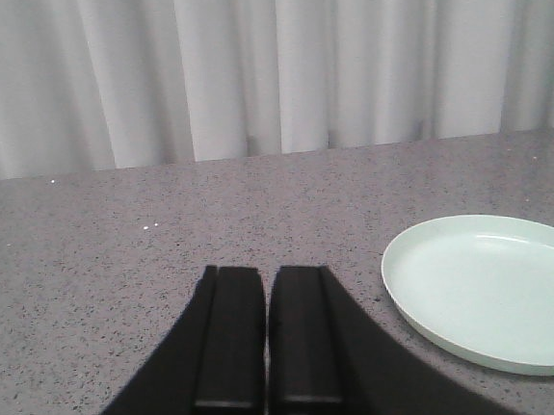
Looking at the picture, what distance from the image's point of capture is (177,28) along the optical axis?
0.595 m

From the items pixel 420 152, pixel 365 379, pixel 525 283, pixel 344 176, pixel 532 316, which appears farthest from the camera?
pixel 420 152

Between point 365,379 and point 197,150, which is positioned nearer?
point 365,379

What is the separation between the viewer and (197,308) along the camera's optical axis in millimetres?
93

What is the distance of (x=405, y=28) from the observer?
2.038 feet

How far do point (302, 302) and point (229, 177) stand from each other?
0.538 m

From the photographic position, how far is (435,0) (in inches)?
24.83

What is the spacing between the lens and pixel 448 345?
0.324 meters

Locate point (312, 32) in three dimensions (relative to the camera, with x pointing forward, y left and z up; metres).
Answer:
(0.618, -0.047, 0.232)

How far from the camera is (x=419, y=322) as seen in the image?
0.335m

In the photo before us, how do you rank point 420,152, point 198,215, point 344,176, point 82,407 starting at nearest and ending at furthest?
point 82,407 → point 198,215 → point 344,176 → point 420,152

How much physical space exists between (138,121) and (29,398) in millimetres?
419

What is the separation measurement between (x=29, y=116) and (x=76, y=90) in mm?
76

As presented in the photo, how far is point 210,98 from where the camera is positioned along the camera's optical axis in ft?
2.129

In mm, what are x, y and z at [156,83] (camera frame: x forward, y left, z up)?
(659, 170, 175)

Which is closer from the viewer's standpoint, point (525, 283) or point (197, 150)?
point (525, 283)

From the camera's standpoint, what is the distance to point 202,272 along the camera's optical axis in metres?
0.446

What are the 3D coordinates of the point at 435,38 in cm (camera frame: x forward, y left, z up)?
(66.1, -22.2, 23.6)

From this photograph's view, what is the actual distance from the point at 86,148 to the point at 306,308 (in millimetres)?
694

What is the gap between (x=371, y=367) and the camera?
73 millimetres

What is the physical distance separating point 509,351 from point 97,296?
33.3cm

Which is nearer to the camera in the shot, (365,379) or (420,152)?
(365,379)

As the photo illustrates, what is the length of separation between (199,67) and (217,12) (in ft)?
0.239
